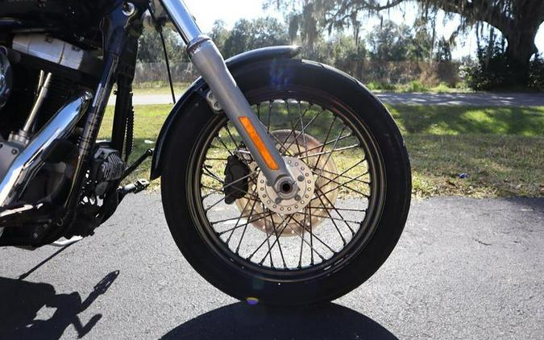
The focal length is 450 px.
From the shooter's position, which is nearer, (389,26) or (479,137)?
(479,137)

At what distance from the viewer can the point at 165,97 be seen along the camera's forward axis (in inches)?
623

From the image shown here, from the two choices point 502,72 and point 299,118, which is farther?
point 502,72

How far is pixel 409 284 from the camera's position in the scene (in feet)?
6.94

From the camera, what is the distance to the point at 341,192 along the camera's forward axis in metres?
3.52

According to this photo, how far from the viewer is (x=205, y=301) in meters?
2.02

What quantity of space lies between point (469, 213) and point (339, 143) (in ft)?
7.34

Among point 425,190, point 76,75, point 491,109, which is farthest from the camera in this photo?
point 491,109

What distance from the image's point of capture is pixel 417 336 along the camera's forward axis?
1.74 metres

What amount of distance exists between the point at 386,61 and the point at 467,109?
2041cm

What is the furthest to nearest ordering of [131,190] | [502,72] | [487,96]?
[502,72] > [487,96] > [131,190]

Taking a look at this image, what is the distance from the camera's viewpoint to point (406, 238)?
265 centimetres

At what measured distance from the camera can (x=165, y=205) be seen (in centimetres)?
187

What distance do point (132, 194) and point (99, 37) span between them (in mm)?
1901

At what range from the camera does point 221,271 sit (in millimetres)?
1899

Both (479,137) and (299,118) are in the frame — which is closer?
(299,118)

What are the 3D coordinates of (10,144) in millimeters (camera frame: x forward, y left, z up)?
(1753, 1017, 99)

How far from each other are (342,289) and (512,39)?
2239 centimetres

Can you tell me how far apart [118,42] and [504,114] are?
331 inches

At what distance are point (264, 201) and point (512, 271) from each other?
1.30m

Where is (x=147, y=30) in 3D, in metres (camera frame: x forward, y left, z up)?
(2.04, 0.56, 0.63)

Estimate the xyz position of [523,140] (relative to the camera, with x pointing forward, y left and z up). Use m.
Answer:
(5.59, -3.12, 0.36)

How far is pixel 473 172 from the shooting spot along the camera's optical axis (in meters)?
4.05
